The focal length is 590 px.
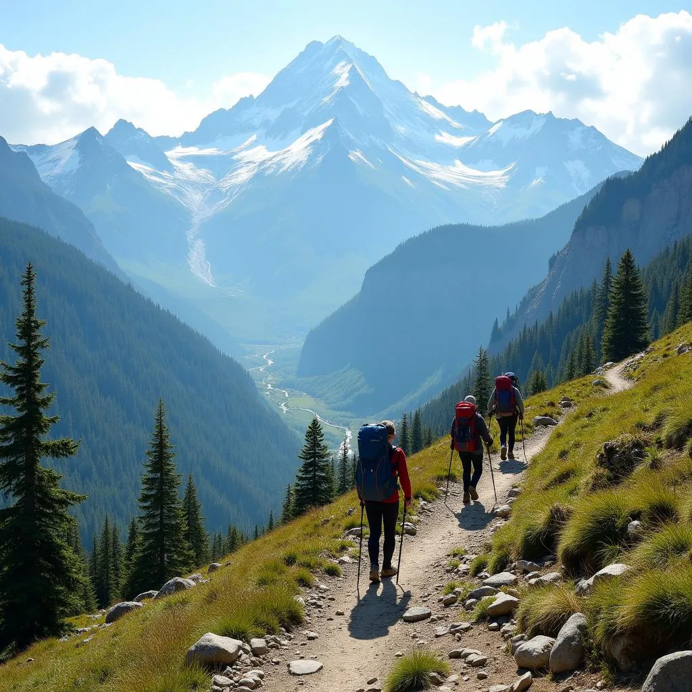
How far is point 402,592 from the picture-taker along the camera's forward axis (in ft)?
37.6

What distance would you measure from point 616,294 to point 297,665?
6167 cm

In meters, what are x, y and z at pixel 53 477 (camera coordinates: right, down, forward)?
(-13.46, 6.05, 27.31)

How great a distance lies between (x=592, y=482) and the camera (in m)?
10.7

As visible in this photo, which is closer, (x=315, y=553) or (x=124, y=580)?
(x=315, y=553)

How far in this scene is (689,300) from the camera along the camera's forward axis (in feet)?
238

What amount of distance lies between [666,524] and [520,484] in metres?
9.64

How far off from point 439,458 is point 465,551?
10.9 metres

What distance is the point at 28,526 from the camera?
25.7 metres

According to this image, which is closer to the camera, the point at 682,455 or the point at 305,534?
the point at 682,455

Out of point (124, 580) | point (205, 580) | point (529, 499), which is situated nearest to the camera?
point (529, 499)

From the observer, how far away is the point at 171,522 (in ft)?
139

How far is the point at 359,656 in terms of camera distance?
29.9ft

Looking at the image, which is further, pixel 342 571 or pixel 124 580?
pixel 124 580

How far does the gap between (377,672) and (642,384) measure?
13.8m

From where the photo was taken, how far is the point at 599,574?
7.21 metres

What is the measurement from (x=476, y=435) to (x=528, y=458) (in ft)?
19.3

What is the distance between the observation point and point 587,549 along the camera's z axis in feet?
27.7

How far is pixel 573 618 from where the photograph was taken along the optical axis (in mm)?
6867

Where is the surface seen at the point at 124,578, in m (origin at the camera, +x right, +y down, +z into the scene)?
(-19.07, 19.99, 50.94)

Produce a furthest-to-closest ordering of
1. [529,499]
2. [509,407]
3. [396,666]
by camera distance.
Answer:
[509,407] > [529,499] > [396,666]

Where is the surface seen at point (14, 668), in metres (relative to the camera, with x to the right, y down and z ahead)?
(-10.09, 9.83, 18.06)

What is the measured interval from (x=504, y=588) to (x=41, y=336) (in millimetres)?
25167
